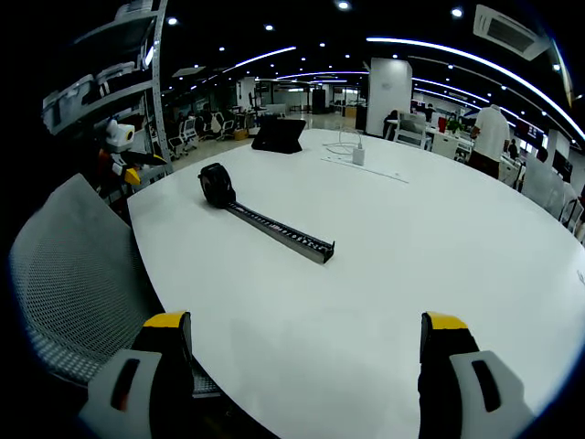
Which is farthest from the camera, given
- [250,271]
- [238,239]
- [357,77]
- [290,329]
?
[357,77]

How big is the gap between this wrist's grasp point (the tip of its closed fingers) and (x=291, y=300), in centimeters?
9.5

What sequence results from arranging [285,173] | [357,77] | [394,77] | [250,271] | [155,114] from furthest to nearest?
[357,77], [394,77], [155,114], [285,173], [250,271]

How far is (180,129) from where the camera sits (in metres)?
3.59

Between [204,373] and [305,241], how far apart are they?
0.22 m

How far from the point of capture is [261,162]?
2.026 feet

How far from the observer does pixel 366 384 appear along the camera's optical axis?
128 mm

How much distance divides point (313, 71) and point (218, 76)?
3.25 meters

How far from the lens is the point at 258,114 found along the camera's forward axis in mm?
4864

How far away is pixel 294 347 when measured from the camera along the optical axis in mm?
168

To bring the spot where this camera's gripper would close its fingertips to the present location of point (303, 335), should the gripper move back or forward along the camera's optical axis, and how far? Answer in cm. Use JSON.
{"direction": "forward", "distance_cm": 5.3}

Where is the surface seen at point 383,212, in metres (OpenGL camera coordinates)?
(0.165, 0.023, -0.360)

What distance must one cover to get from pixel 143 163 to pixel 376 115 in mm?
6168

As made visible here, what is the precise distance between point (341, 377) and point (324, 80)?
734.1 centimetres

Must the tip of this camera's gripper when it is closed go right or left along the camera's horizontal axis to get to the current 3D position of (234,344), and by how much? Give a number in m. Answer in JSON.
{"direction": "left", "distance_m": 0.073}

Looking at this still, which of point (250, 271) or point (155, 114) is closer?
point (250, 271)

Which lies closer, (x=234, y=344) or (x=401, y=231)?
(x=234, y=344)

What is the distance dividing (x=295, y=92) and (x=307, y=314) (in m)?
6.96

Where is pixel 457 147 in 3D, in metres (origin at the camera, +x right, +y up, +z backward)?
(2.684, 1.311, -2.307)

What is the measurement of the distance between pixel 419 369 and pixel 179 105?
23.730 ft

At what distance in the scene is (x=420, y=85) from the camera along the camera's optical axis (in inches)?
165.21

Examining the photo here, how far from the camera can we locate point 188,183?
0.52 metres

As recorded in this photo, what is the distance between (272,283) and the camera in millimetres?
236

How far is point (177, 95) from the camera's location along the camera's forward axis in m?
4.37

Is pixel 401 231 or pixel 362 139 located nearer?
pixel 401 231

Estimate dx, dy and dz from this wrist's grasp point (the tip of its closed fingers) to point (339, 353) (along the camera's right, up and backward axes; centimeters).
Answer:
(3.5, -6.6, -3.4)

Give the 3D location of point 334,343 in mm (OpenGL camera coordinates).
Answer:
(34, -121, -169)
